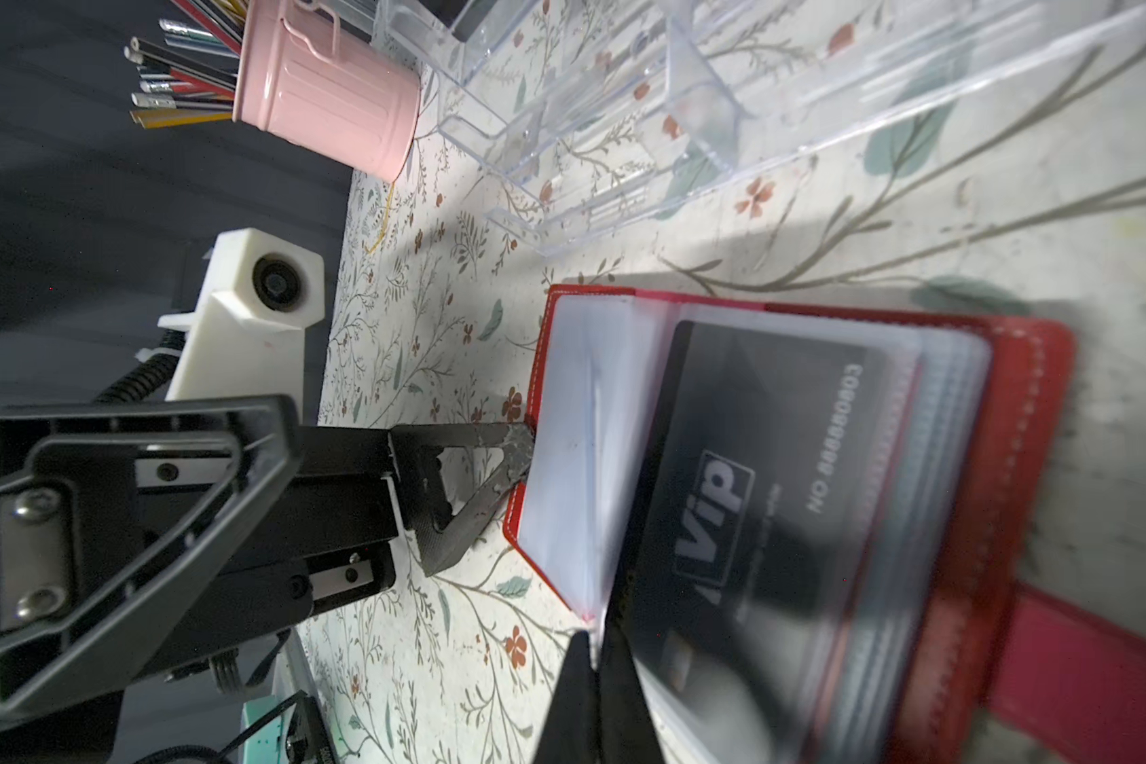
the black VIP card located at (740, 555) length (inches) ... 3.2
